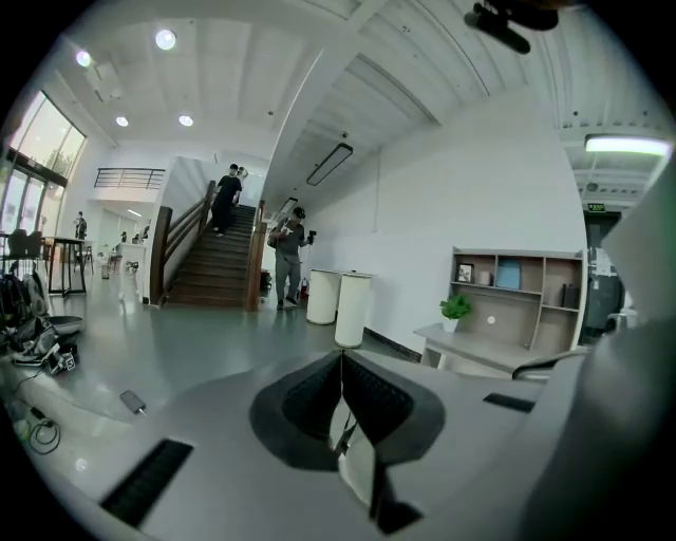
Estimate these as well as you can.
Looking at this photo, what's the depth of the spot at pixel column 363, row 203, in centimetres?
212.3 centimetres from the camera.
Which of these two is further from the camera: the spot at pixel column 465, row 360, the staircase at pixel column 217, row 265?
The staircase at pixel column 217, row 265, it's more distant.
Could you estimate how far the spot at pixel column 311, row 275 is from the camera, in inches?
It's about 81.3 inches away.
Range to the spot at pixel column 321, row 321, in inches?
It's roughly 77.9 inches from the lens.
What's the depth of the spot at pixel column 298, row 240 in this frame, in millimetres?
2537 millimetres from the camera.
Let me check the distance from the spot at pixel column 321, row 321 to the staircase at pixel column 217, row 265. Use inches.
Around 84.4 inches.
